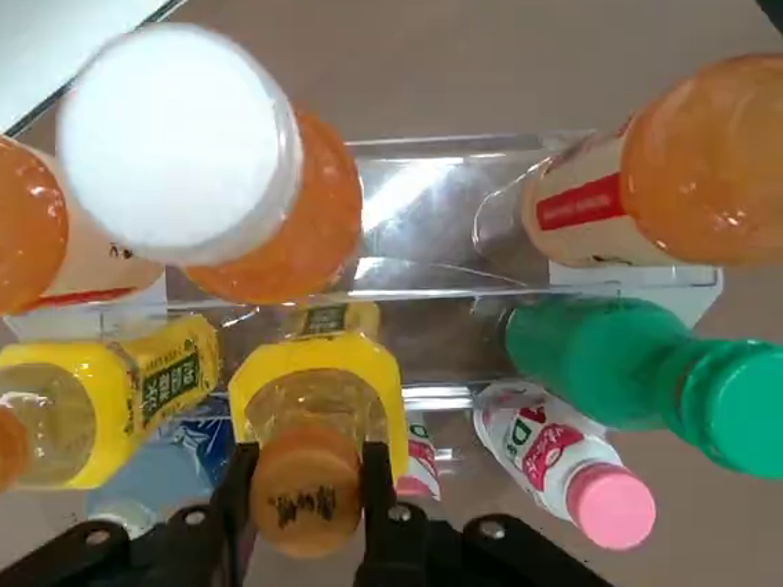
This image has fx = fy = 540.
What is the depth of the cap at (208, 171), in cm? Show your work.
Real size ≈ 4.1 cm
Edges: (91, 64), (275, 232)
Apparent size = √((275 - 91)² + (232 - 64)²) = 249 px
Distance = focal length × real size / apparent size = 540 × 4.1 / 249 = 8.9 cm
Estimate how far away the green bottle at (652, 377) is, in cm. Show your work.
Real size ≈ 5.4 cm
Edges: (635, 429), (673, 315)
Apparent size = √((673 - 635)² + (429 - 315)²) = 120 px
Distance = focal length × real size / apparent size = 540 × 5.4 / 120 = 24.3 cm
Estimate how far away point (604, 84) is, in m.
0.46
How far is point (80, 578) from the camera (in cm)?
9.4
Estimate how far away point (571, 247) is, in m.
0.24
